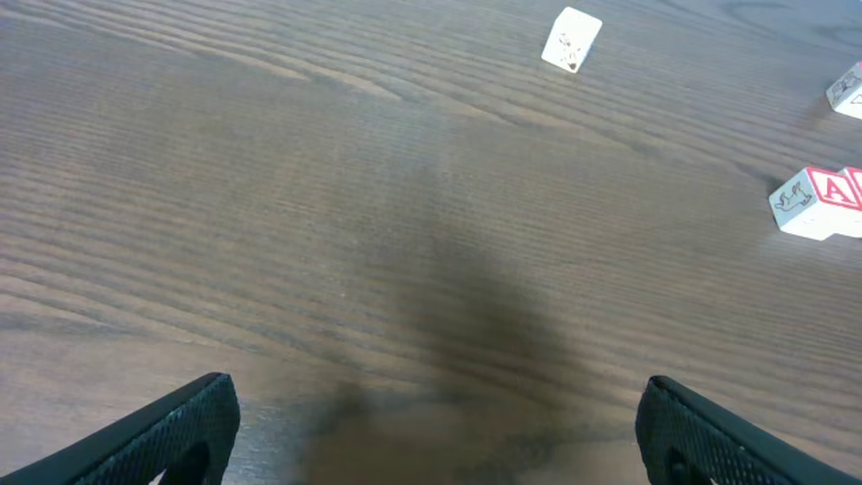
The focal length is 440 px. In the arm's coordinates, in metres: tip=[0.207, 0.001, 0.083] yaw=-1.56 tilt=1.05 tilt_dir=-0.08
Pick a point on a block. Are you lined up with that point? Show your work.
Block: pixel (575, 27)
Where the gripper would land, going straight down: (392, 459)
Gap right in the picture ≈ 0.113 m
Gap up in the picture ≈ 0.281 m
Picture right, in the arm's axes = (cos(yaw), sin(yaw)) = (cos(-1.56), sin(-1.56)) = (0.011, -1.000)
Picture up, in the arm's axes = (-sin(yaw), cos(yaw)) = (1.000, 0.011)
Move = gap right × picture right + gap up × picture up = 0.113 × (0.011, -1.000) + 0.281 × (1.000, 0.011) = (0.282, -0.110) m
Goal = tip + move = (0.207, 0.001) + (0.282, -0.110) = (0.489, -0.109) m
Length of the move = √(0.282² + (-0.110)²) = 0.303 m
Lined up (within 0.02 m)? 0.303 ≥ 0.02, so no
